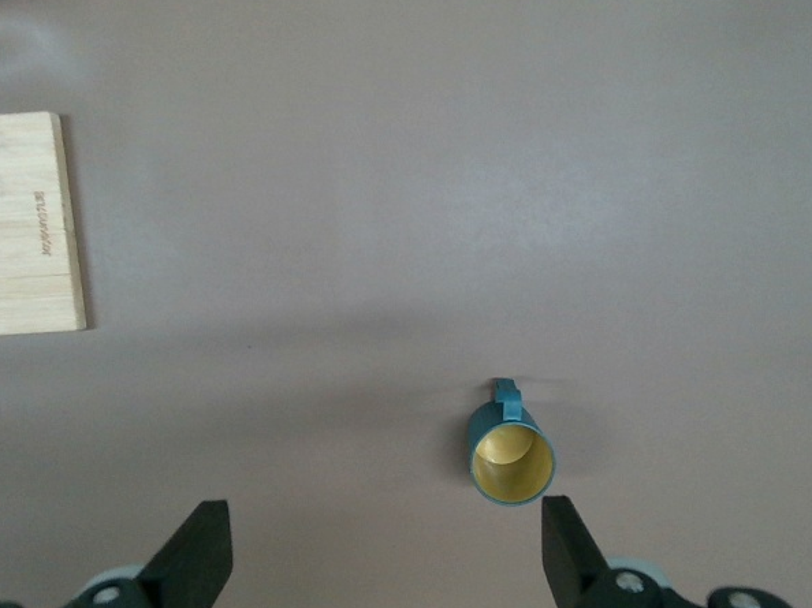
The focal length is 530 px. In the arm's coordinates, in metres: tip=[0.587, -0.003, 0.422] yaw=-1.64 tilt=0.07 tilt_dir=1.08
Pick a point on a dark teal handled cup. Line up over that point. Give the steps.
Dark teal handled cup: at (510, 452)
Going straight down, the gripper lands at: (434, 333)
Error right in the image ≈ 0.084 m
Error up in the image ≈ -0.135 m
Image right, in the arm's axes = (cos(yaw), sin(yaw)) = (cos(-1.64), sin(-1.64)) = (-0.069, -0.998)
Image up, in the arm's axes = (-sin(yaw), cos(yaw)) = (0.998, -0.069)
Move = error right · image right + error up · image up = 0.084 · (-0.069, -0.998) + (-0.135) · (0.998, -0.069) = (-0.141, -0.075) m
Goal = tip + move = (0.587, -0.003) + (-0.141, -0.075) = (0.446, -0.078) m
Length of the move = √((-0.141)² + (-0.075)²) = 0.160 m
Lined up before the move (within 0.02 m)? 0.160 ≥ 0.02, so no
